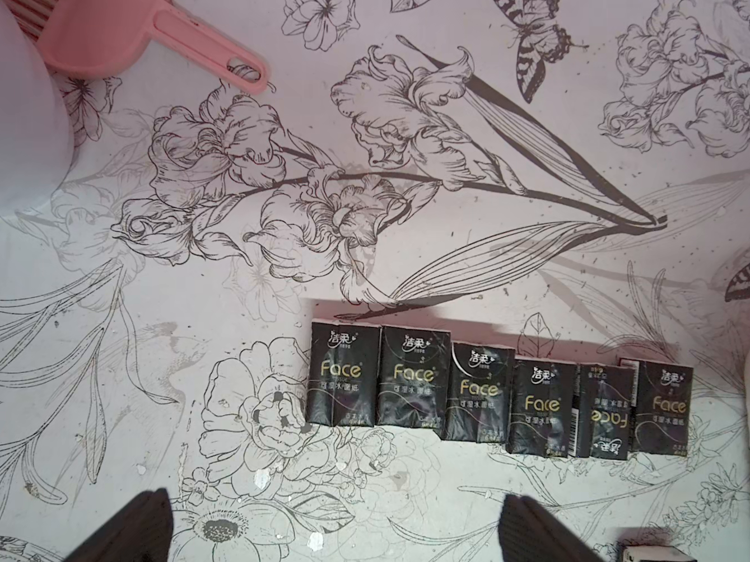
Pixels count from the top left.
Query: How much further along its pointing direction must the tool tip go to reach the level of the pink scoop? A rough figure will do.
Result: 9 inches
Query: Could you tell me the side and height adjustment to line the gripper up with the pink scoop? A rough figure will do.
Result: left: 6 inches, up: 5 inches
Query: Find the depth of the box at <480, 374>. A rough figure will do.
Result: 10 inches
Query: How should I move, left or right, to get my gripper in line with the box at <480, 374>?
Result: right
Query: how far is the black packet at <342, 382> in front of gripper along the direction its pointing
A rough figure will do.
Result: 5 inches
